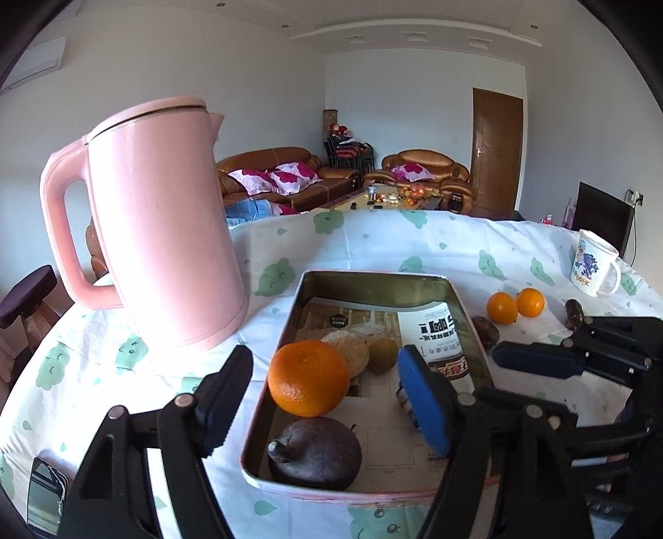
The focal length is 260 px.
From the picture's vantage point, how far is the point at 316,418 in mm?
124

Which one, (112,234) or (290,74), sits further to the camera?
(290,74)

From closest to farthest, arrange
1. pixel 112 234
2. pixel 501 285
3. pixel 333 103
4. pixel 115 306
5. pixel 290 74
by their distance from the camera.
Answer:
pixel 112 234 → pixel 115 306 → pixel 501 285 → pixel 290 74 → pixel 333 103

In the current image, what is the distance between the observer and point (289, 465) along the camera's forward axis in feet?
0.319

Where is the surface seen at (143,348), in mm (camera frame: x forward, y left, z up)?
(217, 196, -71)

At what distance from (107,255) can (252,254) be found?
0.196 m

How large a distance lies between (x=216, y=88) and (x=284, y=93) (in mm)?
1254

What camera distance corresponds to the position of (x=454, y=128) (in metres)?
3.104

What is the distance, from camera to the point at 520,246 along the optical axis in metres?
0.343

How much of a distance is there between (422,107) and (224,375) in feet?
14.800

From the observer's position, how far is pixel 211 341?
22.5cm

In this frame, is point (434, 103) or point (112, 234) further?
point (434, 103)

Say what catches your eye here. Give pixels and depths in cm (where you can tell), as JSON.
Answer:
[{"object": "orange", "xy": [309, 377], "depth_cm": 12.4}, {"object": "small greenish fruit", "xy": [383, 353], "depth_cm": 19.1}, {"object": "tall pink kettle", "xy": [166, 232], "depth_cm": 17.1}, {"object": "printed mug", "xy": [595, 270]}, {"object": "metal tray", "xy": [373, 277], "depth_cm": 25.1}, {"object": "dark purple fruit", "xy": [315, 452], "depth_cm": 10.1}]

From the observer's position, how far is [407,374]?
0.331 feet

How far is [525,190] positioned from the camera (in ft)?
9.534

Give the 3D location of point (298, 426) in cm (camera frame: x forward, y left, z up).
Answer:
(11.8, 1.4, -7.5)

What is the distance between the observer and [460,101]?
9.228 feet

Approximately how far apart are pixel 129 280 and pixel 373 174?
3530 millimetres
